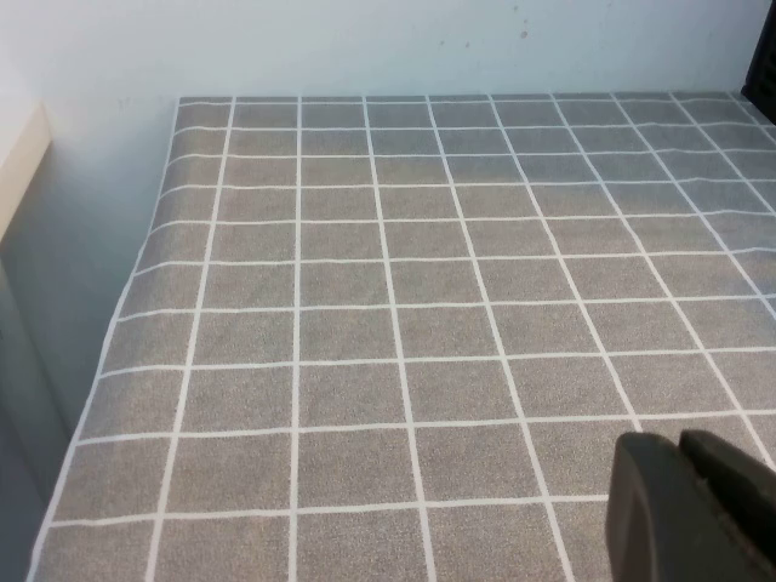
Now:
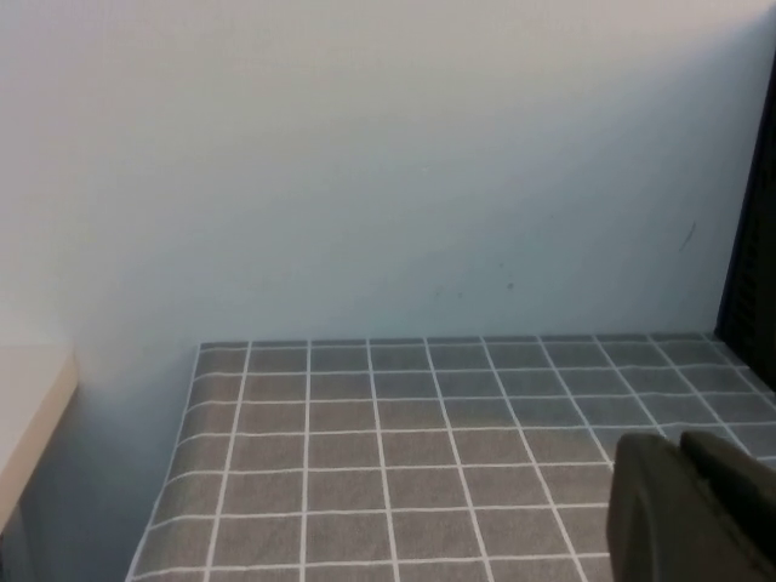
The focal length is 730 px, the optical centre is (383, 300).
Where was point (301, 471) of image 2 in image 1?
[293, 222]
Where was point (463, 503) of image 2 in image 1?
[465, 254]
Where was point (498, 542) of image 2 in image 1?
[501, 289]
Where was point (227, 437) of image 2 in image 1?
[213, 188]
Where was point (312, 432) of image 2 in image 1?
[304, 186]
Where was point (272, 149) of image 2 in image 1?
out of view
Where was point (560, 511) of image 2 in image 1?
[567, 261]
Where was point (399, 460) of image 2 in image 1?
[397, 213]
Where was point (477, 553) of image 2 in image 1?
[478, 299]
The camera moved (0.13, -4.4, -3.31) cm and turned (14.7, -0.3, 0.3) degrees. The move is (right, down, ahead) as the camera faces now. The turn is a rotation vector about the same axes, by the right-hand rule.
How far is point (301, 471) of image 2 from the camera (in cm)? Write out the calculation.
Match in image 1: (293, 222)
Lens distortion: small
Without the rotation = (293, 222) rotated by (-14.7, 0.3, -0.3) degrees = (296, 411)
Shift in y = 411 − 471 = -60 px
Pixels from centre = 411 − 300 = 111 px
Depth = (focal length × move down − pixels from centre × move ahead) ÷ shift = (730 × (-4.4) − 111 × (-3.31)) ÷ (-60) = (-3212 − (-367.41)) ÷ (-60) = -2844.59 ÷ (-60) = 47.4 cm
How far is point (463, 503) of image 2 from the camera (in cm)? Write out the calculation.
Match in image 1: (465, 254)
Lens distortion: small
Without the rotation = (465, 254) rotated by (-14.7, 0.3, -0.3) degrees = (471, 443)
Shift in y = 443 − 503 = -60 px
Pixels from centre = 443 − 300 = 143 px
Depth = (focal length × move down − pixels from centre × move ahead) ÷ shift = (730 × (-4.4) − 143 × (-3.31)) ÷ (-60) = (-3212 − (-473.33)) ÷ (-60) = -2738.67 ÷ (-60) = 45.6 cm
